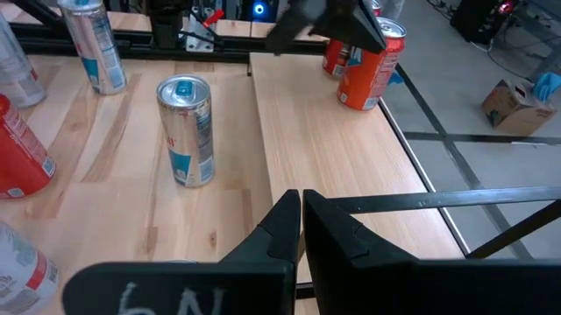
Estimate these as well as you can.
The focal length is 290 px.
Operator: Quick one: in the image, is the red can at (369, 69) right of the drink can at (184, 91) or left of it?
Robot: Right.
Operator: Is the drink can at (184, 91) too wide to fit in a gripper that opens to 1 in? True or false?
Robot: True.
